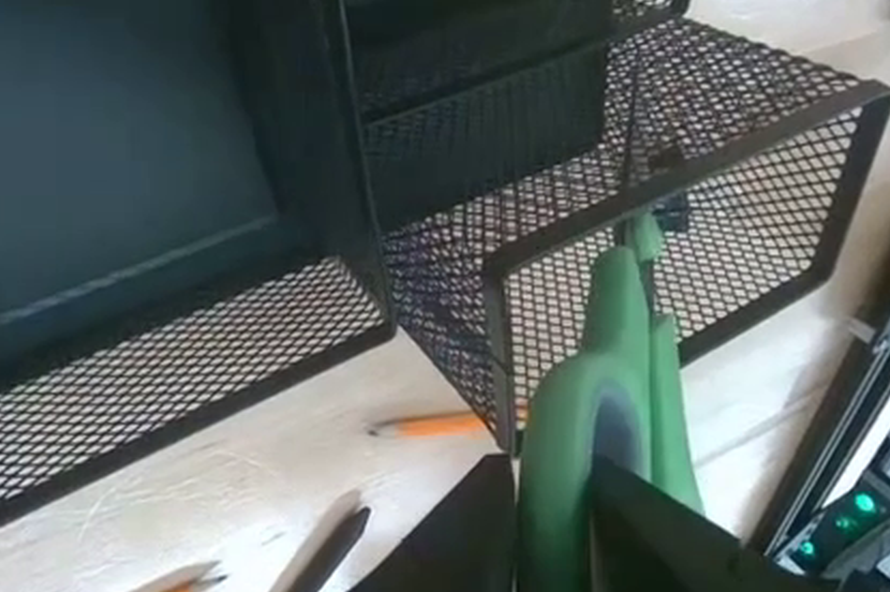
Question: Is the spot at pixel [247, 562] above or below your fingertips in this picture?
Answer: below

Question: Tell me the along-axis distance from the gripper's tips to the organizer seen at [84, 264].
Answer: 3.0 inches

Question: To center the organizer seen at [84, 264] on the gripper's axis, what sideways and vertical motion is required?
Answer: left 4.2 inches, up 0.8 inches

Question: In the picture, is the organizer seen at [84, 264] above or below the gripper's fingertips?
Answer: above

